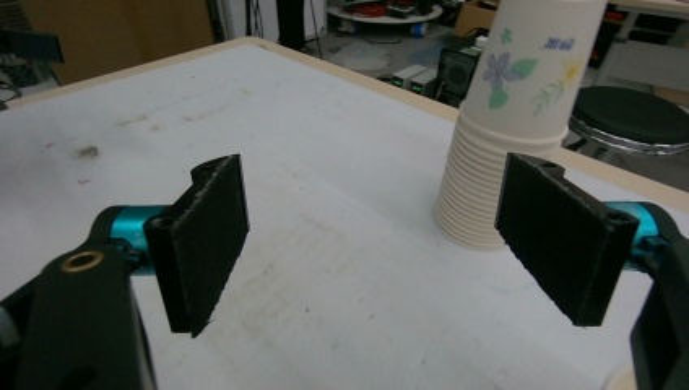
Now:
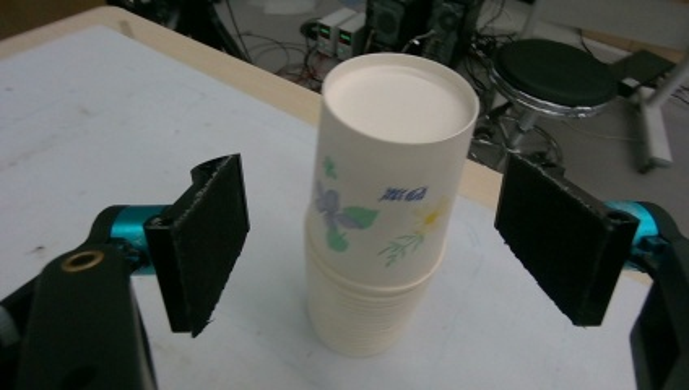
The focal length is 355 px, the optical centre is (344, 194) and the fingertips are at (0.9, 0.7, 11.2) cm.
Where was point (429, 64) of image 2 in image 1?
out of view
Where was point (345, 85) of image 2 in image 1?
out of view
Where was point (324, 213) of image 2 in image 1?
[491, 79]
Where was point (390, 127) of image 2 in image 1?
out of view
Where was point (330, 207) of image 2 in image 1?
[499, 69]
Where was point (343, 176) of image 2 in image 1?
[516, 37]
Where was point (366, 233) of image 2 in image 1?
[525, 82]
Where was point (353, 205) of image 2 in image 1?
[520, 59]
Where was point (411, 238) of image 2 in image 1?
[556, 88]
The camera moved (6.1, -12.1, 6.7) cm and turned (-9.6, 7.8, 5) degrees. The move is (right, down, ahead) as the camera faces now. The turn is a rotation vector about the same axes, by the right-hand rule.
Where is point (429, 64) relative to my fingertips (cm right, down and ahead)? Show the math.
Same point in image 1: out of view, so can't triangulate
Depth by eye ≈ 12.8 cm
Right of the camera = (x - centre x) · depth / focal length = (429 - 344) · 12.8 / 355 = 3.1 cm
Down from the camera = (y - centre y) · depth / focal length = (64 - 194) · 12.8 / 355 = -4.7 cm
From the fingertips = (right, down, depth) - fingertips = (3.1, -4.7, 12.8) - (0.9, 0.7, 11.2) = (2.2, -5.4, 1.6) cm
Between the fingers? no
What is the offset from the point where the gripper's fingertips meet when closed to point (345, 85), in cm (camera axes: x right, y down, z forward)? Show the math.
Same point in image 1: out of view, so can't triangulate
Depth by eye ≈ 11.9 cm
Right of the camera = (x - centre x) · depth / focal length = (345 - 344) · 11.9 / 355 = 0.0 cm
Down from the camera = (y - centre y) · depth / focal length = (85 - 194) · 11.9 / 355 = -3.7 cm
From the fingertips = (right, down, depth) - fingertips = (0.0, -3.7, 11.9) - (0.9, 0.7, 11.2) = (-0.9, -4.4, 0.7) cm
Between the fingers? no
